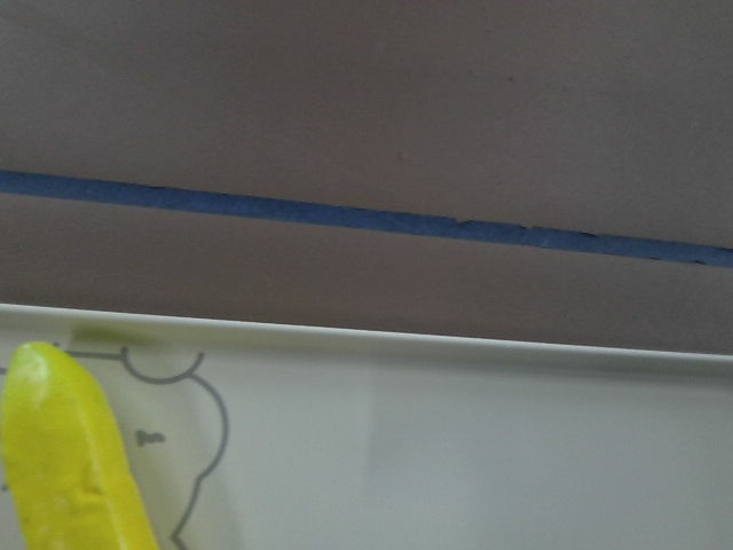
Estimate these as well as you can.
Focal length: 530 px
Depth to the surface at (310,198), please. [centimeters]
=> Roughly 23.5 centimeters
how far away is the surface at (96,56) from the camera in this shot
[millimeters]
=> Roughly 242 millimeters
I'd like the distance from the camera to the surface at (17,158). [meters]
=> Roughly 0.225 meters
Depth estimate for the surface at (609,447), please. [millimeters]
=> Roughly 218 millimeters
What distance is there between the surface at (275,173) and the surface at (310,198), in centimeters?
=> Roughly 2.0 centimeters
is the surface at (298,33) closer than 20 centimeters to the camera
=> No
